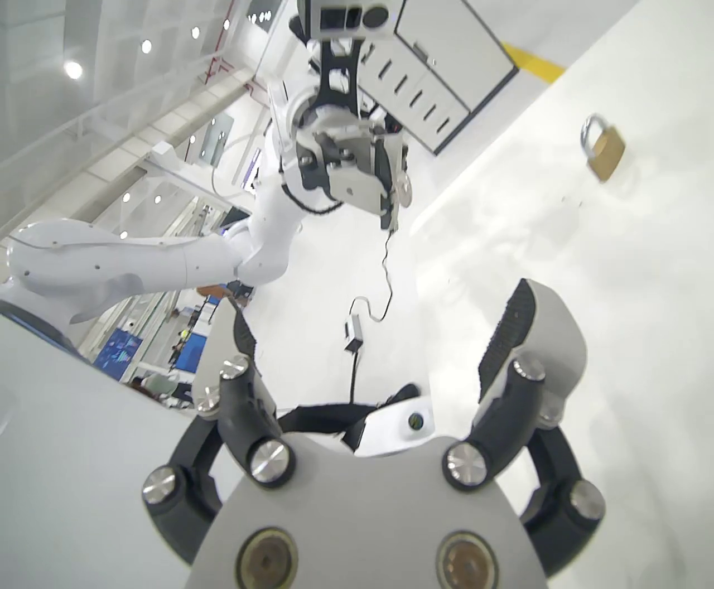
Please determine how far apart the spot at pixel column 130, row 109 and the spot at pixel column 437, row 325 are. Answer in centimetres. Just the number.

625.8

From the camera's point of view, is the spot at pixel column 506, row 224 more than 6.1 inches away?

yes

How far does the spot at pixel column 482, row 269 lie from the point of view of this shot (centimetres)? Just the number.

35.4

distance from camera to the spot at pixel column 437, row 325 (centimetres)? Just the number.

37.9

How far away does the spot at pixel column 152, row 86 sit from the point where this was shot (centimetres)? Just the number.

424.4

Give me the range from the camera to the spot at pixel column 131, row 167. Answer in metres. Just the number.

4.100

